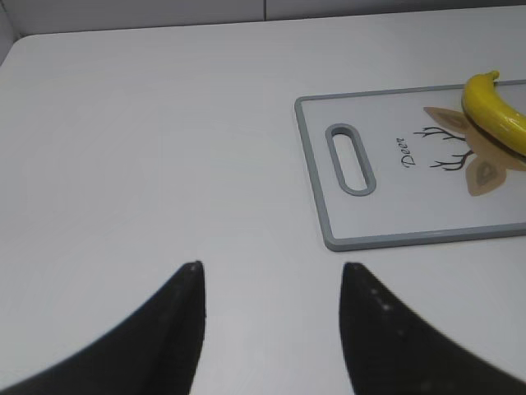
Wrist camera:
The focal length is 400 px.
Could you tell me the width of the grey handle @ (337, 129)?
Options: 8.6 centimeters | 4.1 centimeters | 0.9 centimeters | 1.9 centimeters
4.1 centimeters
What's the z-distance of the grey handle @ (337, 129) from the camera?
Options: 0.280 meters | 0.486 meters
0.486 meters
